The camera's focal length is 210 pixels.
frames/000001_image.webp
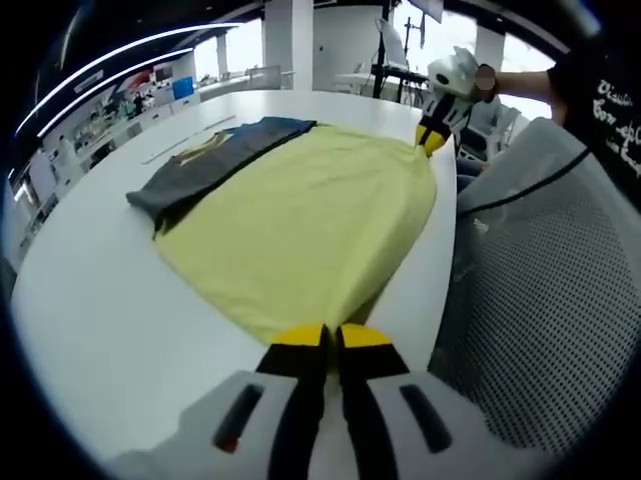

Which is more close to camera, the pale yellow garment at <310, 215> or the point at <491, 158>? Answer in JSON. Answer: {"value": "pale yellow garment at <310, 215>"}
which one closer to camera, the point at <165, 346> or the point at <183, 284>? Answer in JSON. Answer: {"value": "point at <165, 346>"}
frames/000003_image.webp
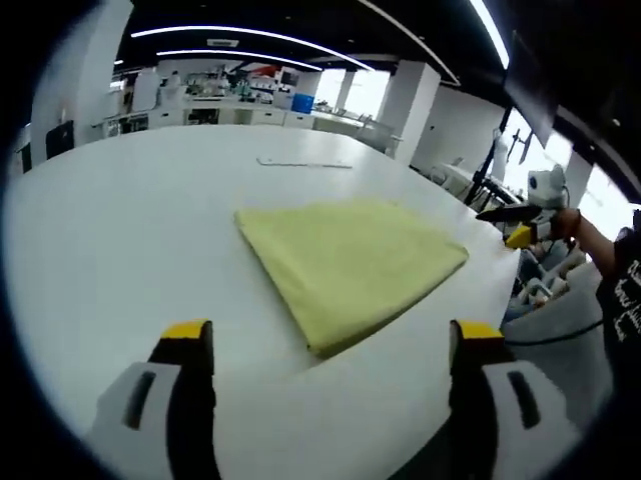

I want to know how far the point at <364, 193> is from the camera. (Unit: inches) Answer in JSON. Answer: {"value_in": 19.4}
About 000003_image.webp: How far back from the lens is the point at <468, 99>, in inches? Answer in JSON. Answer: {"value_in": 139.3}
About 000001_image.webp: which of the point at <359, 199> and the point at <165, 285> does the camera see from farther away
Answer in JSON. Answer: {"value": "point at <359, 199>"}
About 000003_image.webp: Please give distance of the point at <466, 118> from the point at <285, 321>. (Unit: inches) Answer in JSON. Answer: {"value_in": 223.4}
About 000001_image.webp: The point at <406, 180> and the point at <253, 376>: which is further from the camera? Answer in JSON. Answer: {"value": "point at <406, 180>"}
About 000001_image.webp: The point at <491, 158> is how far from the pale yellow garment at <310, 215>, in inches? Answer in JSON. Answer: {"value_in": 69.9}
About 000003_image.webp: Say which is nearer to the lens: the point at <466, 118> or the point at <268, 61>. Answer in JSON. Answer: {"value": "point at <466, 118>"}
